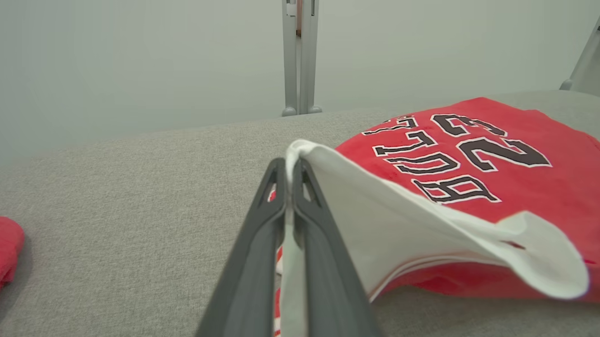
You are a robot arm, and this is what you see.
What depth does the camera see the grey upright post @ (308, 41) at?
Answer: 64 cm
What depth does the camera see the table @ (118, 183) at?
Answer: 28 cm
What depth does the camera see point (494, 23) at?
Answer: 75 cm
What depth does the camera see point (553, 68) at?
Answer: 90 cm
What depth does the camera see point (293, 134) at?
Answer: 36 cm
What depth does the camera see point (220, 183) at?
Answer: 27 cm
